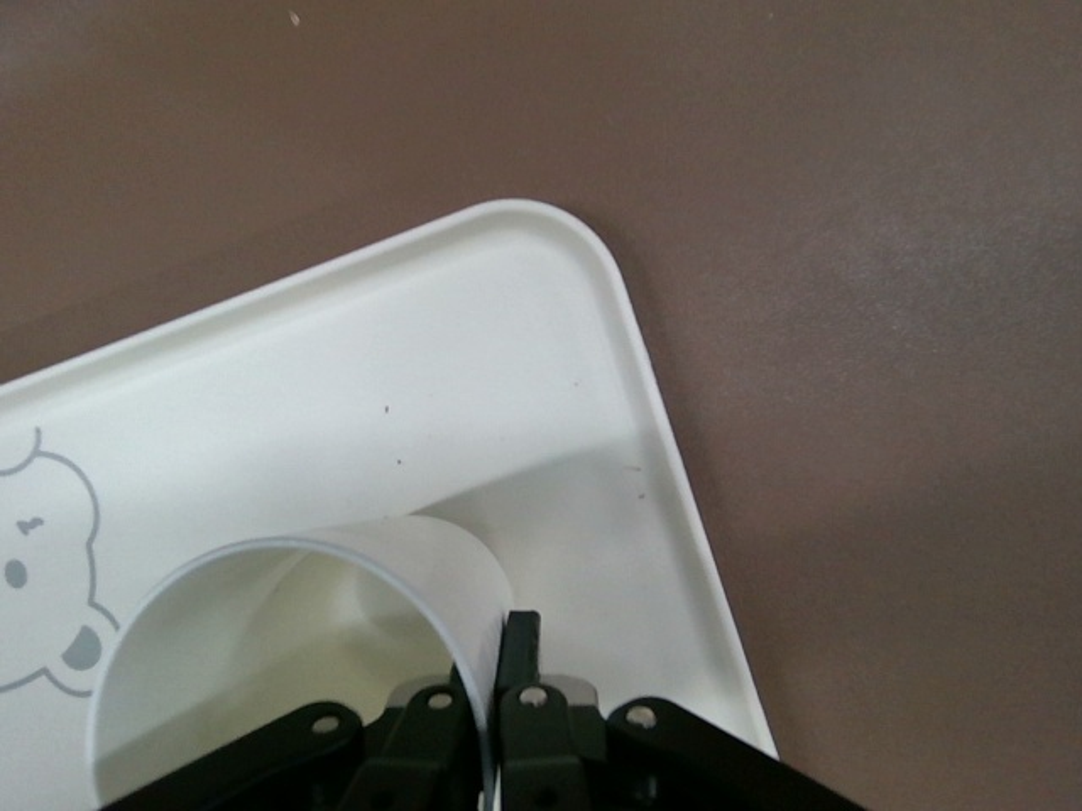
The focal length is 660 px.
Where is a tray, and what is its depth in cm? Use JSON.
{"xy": [452, 372], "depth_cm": 19.8}
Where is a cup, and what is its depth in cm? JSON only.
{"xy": [267, 625], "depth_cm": 17.9}
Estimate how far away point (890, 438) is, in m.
0.18
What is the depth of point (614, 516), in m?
0.19
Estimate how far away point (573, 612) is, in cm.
19.4
